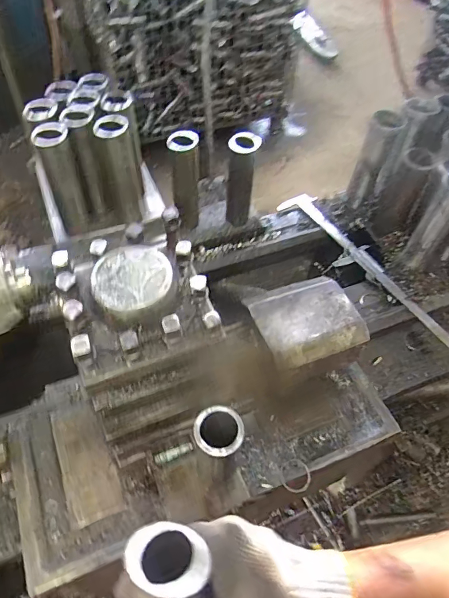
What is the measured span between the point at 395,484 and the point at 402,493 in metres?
0.037

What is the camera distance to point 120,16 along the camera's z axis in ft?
5.643

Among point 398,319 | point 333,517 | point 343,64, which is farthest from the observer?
point 343,64

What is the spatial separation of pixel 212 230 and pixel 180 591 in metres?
0.610

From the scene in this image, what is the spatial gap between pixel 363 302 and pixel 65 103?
0.554m

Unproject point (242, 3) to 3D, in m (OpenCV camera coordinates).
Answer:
(0.075, -1.234, 1.825)

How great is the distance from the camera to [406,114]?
2.383ft

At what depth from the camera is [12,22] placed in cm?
175.4

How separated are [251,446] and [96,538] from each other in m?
0.209

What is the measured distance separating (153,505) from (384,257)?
56.5 centimetres

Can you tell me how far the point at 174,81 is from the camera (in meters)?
1.961

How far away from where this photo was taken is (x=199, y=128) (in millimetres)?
2180

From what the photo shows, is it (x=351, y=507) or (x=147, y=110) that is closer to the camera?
(x=351, y=507)

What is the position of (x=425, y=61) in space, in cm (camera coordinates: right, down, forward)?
(110.4, -131.0, 240.8)

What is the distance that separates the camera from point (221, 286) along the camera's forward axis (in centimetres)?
84.3

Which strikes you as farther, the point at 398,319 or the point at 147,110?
the point at 147,110

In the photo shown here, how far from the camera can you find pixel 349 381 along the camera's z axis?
622 mm

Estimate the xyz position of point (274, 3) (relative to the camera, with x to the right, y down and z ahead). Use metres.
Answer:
(0.213, -1.252, 1.851)

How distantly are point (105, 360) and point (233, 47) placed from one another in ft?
6.239

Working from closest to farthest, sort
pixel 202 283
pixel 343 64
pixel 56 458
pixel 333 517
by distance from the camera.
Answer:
pixel 202 283 → pixel 56 458 → pixel 333 517 → pixel 343 64

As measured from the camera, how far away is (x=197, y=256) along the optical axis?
77.6 centimetres

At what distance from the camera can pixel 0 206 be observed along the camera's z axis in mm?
2030

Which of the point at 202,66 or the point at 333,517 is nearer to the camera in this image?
the point at 333,517
